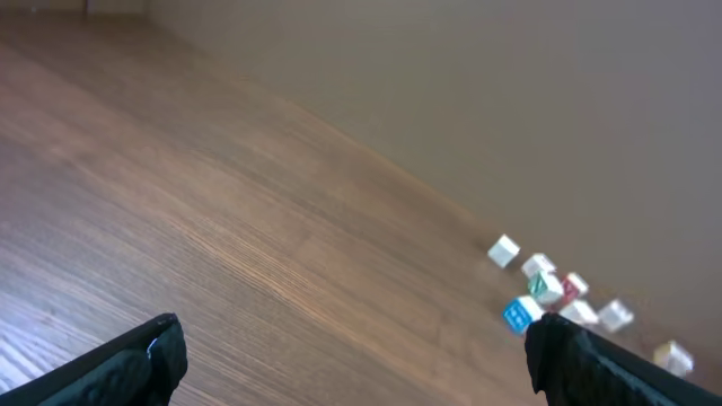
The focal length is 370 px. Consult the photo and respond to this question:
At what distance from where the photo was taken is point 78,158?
327 mm

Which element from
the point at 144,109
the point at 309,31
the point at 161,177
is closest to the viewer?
the point at 161,177

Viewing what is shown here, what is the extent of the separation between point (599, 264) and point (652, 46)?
0.345 m

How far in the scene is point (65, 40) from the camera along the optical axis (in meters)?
0.468

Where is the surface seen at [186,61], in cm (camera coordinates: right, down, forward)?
(-28.1, -22.7, 58.1)

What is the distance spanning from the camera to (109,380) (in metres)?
0.068

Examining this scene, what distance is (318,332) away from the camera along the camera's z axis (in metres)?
0.303

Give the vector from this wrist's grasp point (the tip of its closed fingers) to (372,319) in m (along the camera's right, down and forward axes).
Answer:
(0.010, 0.074, 0.246)

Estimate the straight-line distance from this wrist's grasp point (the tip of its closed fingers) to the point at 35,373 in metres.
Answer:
0.213

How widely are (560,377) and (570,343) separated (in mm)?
10

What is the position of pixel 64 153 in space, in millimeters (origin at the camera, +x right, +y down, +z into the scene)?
(-266, -45, 324)

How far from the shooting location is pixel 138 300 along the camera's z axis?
25.4 centimetres

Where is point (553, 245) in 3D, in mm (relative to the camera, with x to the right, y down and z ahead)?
(329, 72, 631)

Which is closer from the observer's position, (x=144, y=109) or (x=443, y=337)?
(x=443, y=337)

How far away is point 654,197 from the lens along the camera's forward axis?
55.5 cm

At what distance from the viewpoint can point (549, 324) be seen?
0.293ft

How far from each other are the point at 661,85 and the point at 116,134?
67.6 cm

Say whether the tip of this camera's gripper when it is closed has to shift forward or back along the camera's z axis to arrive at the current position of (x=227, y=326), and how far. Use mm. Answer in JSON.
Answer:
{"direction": "forward", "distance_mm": 174}

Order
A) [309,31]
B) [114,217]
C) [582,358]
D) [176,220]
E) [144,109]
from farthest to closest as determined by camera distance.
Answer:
[309,31] → [144,109] → [176,220] → [114,217] → [582,358]

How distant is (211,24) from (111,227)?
0.470 meters

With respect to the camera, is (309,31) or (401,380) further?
(309,31)

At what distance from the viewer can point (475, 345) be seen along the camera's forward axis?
380mm

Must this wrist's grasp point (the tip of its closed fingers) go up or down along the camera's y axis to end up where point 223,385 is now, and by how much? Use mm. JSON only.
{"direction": "down", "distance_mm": 85}

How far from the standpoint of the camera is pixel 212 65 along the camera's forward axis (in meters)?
0.614

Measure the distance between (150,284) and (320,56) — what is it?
1.494 feet

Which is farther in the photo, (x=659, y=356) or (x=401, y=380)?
(x=659, y=356)

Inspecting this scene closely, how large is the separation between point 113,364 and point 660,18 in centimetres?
63.8
